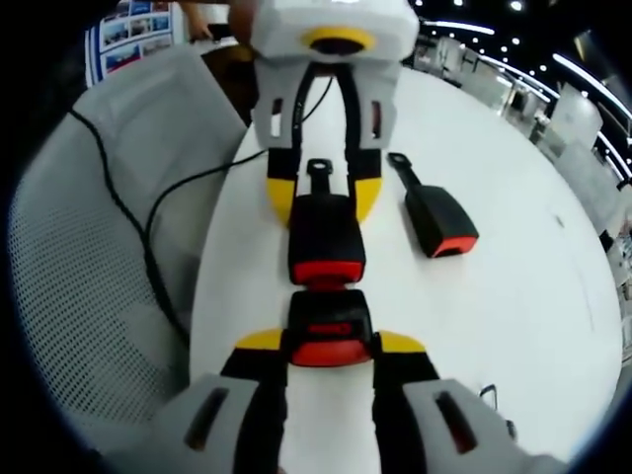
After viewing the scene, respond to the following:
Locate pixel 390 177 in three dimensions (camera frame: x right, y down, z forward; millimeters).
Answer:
(77, -74, 222)

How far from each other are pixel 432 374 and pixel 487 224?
0.21 meters

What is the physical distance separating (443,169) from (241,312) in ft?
0.96

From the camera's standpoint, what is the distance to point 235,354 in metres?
0.07

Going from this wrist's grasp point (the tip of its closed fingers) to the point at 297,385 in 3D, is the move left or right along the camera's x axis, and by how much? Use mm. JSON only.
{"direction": "left", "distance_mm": 20}

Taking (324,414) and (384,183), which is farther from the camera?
(384,183)

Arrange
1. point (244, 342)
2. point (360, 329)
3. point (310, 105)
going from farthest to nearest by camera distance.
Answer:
point (310, 105)
point (360, 329)
point (244, 342)

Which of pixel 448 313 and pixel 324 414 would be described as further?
pixel 448 313

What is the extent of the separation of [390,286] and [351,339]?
0.06m

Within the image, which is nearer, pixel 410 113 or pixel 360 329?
pixel 360 329

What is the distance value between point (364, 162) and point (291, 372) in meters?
0.15

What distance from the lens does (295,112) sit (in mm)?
114

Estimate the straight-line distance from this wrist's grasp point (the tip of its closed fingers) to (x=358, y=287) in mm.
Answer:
43

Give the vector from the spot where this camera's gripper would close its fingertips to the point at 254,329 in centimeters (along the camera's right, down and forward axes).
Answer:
(-5.1, -0.2, 0.3)

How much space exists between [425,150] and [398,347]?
28.9 cm

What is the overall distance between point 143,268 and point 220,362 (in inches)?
3.61

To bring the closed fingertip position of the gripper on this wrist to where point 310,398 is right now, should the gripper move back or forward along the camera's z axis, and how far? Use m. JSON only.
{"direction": "back", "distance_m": 0.021}

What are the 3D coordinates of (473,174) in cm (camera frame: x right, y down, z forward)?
(23.2, -10.4, 24.9)

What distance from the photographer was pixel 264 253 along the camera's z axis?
0.533 feet

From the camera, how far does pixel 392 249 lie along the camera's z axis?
169 millimetres

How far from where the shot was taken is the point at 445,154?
0.891 feet

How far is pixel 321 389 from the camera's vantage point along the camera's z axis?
10.8 centimetres

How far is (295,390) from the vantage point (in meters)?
0.11

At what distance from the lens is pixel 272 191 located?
0.14m

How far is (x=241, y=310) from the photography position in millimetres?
135

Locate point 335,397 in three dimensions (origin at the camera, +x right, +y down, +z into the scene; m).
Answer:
(0.008, 0.098, 0.105)

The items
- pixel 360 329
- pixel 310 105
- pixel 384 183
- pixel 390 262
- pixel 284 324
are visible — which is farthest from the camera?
pixel 310 105
